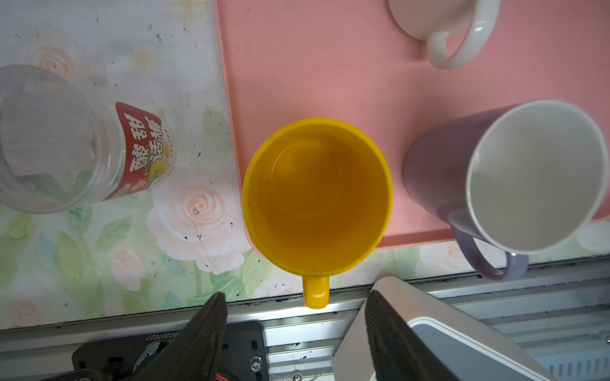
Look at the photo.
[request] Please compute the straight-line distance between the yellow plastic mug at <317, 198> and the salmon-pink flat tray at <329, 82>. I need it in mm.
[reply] 103mm
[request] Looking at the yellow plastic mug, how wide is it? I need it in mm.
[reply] 80mm
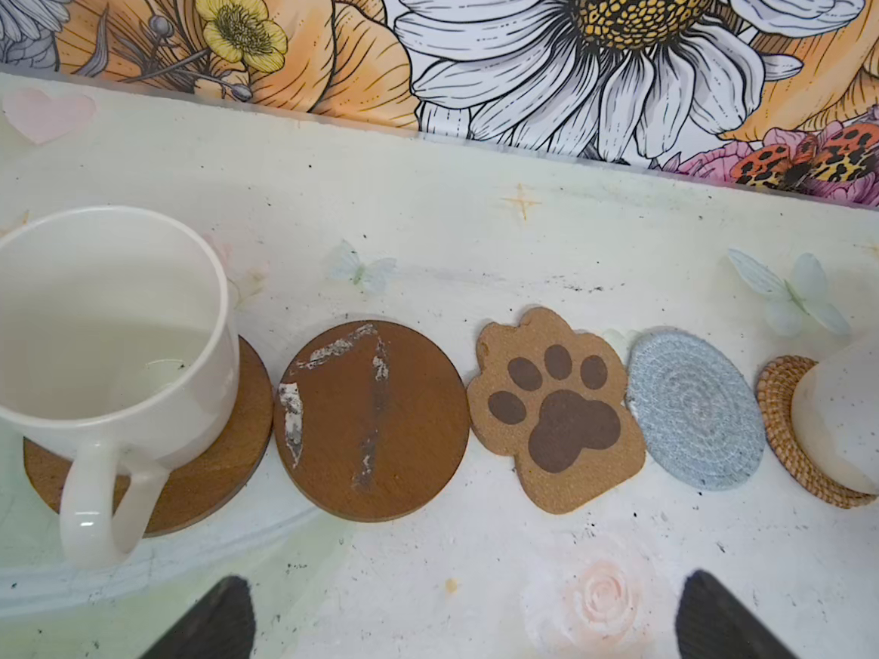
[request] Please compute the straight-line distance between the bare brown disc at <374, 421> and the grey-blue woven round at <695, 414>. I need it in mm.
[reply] 219mm
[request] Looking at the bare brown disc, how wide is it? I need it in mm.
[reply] 109mm
